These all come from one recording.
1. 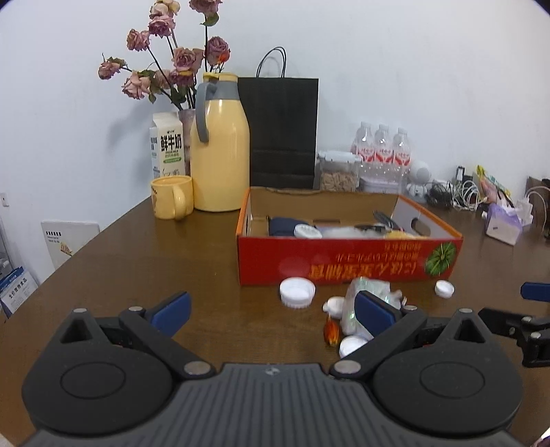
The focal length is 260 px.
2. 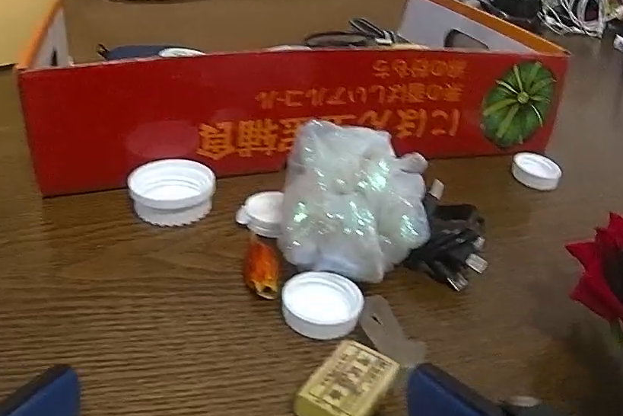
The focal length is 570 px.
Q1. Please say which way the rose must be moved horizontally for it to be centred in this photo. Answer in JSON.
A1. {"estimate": "left"}

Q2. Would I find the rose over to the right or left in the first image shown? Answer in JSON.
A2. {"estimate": "left"}

